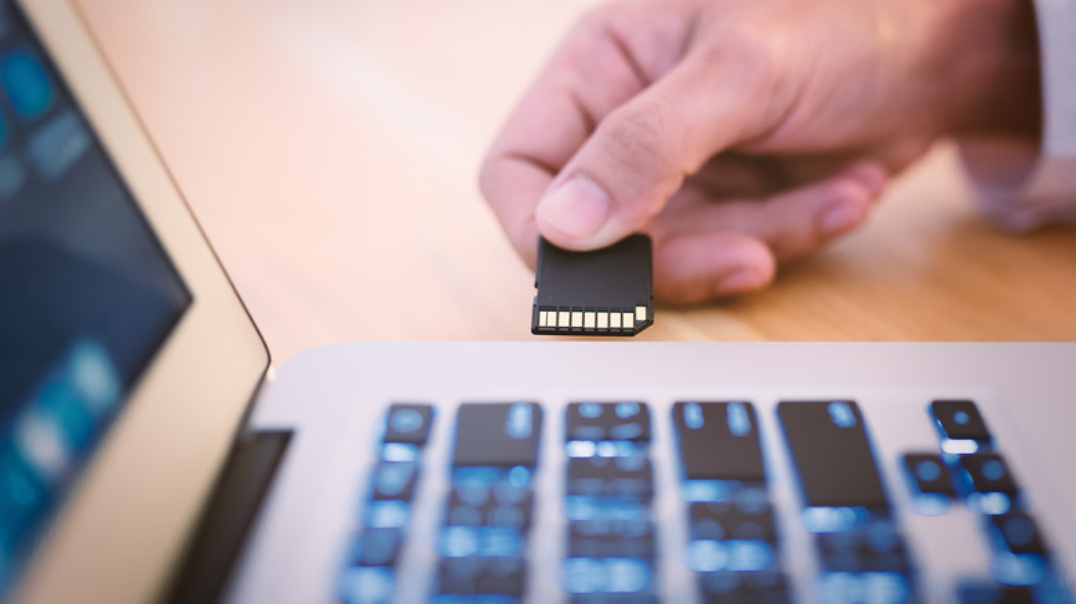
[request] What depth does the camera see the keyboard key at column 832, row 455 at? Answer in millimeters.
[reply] Approx. 173 mm
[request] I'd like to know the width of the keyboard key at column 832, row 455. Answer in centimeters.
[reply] Approx. 1.5 cm
